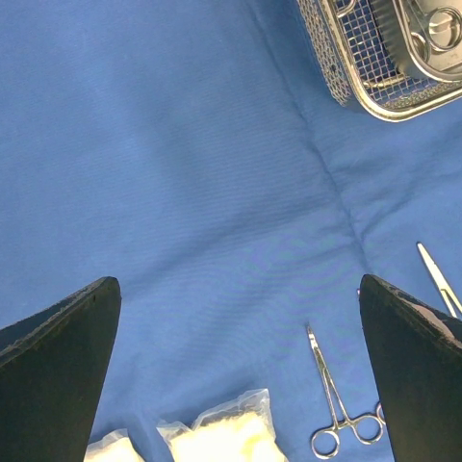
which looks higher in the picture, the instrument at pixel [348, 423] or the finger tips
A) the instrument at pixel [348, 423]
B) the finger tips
B) the finger tips
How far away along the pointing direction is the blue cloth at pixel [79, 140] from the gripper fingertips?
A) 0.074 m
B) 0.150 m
B) 0.150 m
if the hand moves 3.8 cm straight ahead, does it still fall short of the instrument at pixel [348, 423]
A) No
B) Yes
A) No
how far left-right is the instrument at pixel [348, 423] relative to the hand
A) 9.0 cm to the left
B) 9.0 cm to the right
B) 9.0 cm to the right
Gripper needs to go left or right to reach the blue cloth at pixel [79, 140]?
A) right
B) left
B) left
